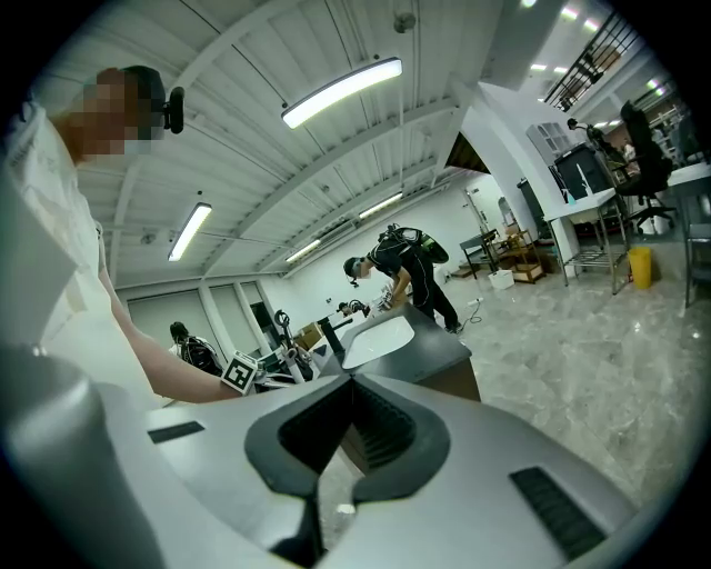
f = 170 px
Compared with the point at (482, 299), the point at (389, 153) is farther from the lens by 36 centimeters.
Of the point at (500, 232) and the point at (378, 216), the more distant from the viewpoint is the point at (378, 216).
The picture puts the point at (283, 145) at a depth of 153 centimeters.
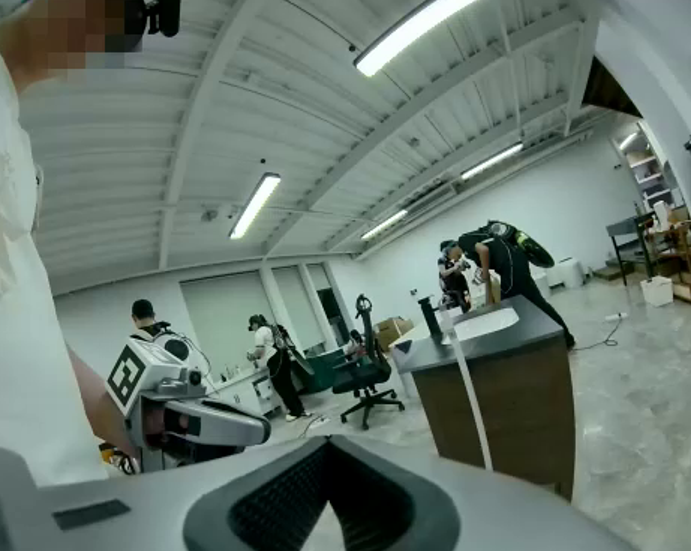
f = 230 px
Compared with the point at (309, 156), the point at (290, 295) is farther from the lens by 183 centimeters.
Of the point at (276, 138) and the point at (257, 307), the more distant from the viewpoint is the point at (257, 307).
The picture puts the point at (207, 216) at a depth of 215 centimeters.
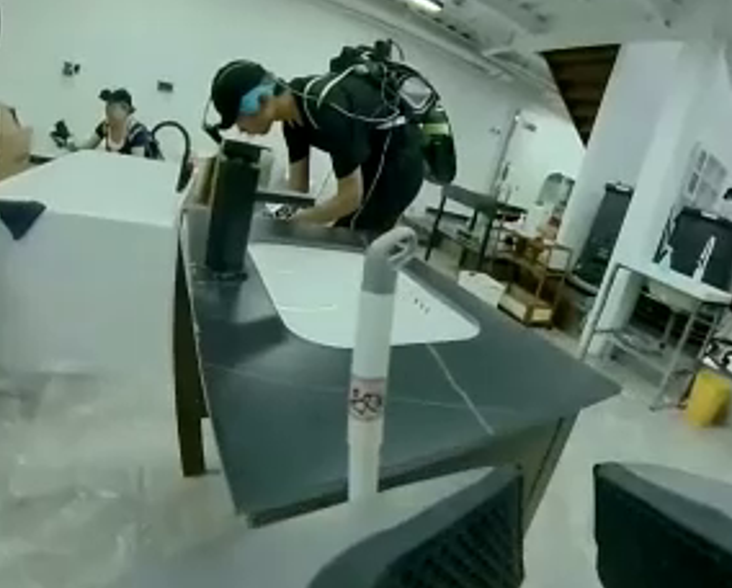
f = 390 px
Compared with the point at (233, 444), the point at (591, 540) is farther from the lens by 70 centimeters.
Of the point at (542, 300) and the point at (467, 450), the more distant from the viewpoint is the point at (542, 300).
The picture puts the point at (331, 315) at a depth of 54 centimeters.
